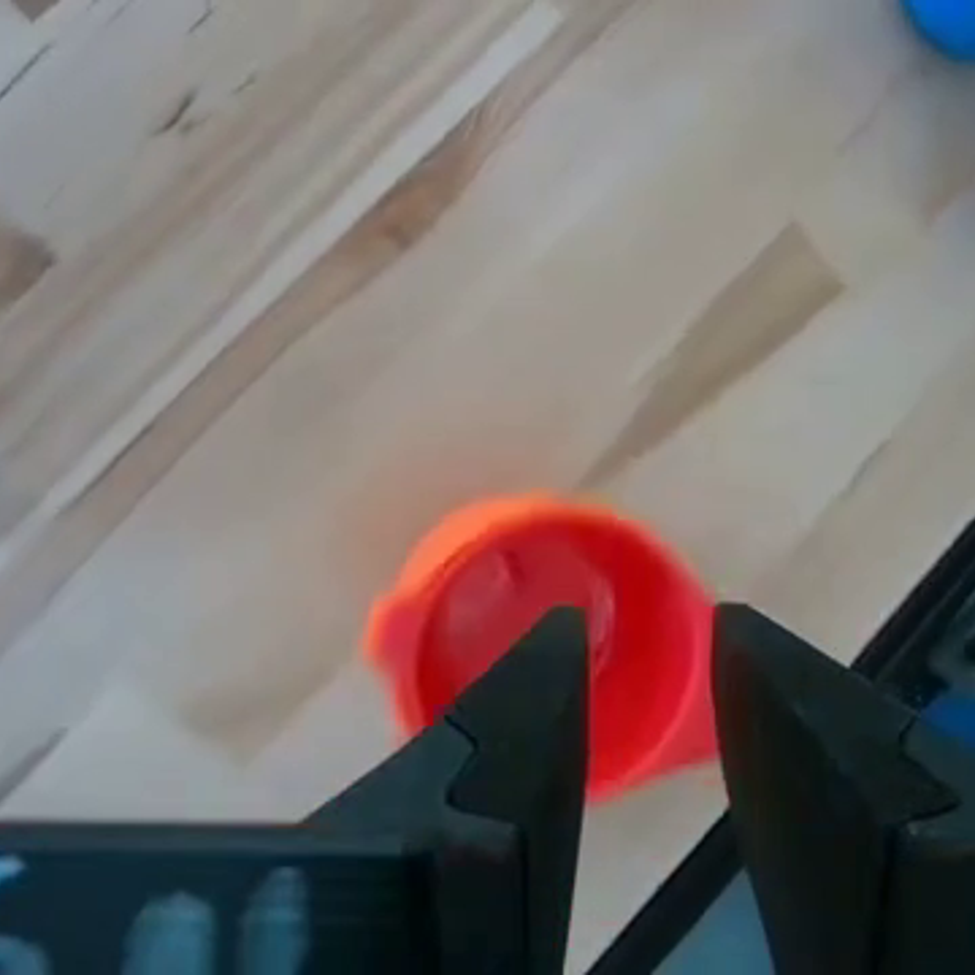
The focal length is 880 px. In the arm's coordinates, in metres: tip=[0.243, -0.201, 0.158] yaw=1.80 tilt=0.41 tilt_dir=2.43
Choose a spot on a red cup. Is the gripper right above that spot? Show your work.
Red cup: pixel (534, 553)
Where the gripper would land: (431, 501)
Gap right in the image ≈ 0.029 m
Gap up in the image ≈ -0.015 m
Image right, in the arm's axes = (cos(yaw), sin(yaw)) = (cos(1.80), sin(1.80)) = (-0.227, 0.974)
Image up, in the arm's axes = (-sin(yaw), cos(yaw)) = (-0.974, -0.227)
Move = gap right × image right + gap up × image up = 0.029 × (-0.227, 0.974) + (-0.015) × (-0.974, -0.227) = (0.008, 0.032) m
Target = tip + move = (0.243, -0.201) + (0.008, 0.032) = (0.251, -0.169) m
Length of the move = √(0.008² + 0.032²) = 0.033 m
Lined up (within 0.02 m)? 0.033 ≥ 0.02, so no
